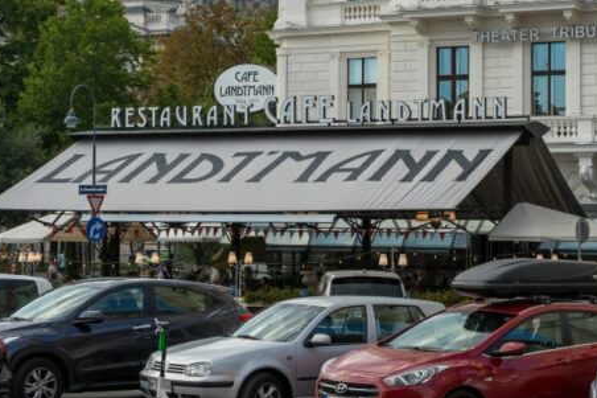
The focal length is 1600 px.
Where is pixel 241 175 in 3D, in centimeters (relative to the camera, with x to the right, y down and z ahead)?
(-129, -53, 3585)

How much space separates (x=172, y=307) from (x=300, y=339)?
333 centimetres

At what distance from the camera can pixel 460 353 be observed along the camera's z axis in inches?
672

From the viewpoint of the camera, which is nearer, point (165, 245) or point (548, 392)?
point (548, 392)

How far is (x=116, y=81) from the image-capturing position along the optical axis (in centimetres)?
7095

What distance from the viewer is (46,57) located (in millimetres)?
69645

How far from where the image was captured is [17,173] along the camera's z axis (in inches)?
2598

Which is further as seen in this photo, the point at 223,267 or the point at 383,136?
the point at 223,267

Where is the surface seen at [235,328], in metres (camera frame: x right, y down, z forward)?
(-0.87, 1.79, 22.18)

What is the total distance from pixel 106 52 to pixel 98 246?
106 feet

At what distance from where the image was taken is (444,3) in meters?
49.7

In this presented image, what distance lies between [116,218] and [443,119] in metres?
7.91

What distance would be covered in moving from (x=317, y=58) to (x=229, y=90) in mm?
8473

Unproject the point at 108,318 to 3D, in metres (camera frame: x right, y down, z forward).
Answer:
(-2.55, 1.60, 21.60)

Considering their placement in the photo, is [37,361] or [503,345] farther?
[37,361]

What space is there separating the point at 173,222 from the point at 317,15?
19.9 meters

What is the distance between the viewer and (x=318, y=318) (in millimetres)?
19868

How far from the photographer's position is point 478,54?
50.0 m

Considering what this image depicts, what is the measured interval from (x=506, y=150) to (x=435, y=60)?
17722 millimetres

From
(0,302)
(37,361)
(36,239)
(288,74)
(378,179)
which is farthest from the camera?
(288,74)

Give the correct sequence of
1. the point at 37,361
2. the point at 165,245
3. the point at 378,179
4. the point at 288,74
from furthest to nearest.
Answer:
the point at 165,245, the point at 288,74, the point at 378,179, the point at 37,361

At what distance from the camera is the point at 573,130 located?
1893 inches

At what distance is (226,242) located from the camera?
5033 cm
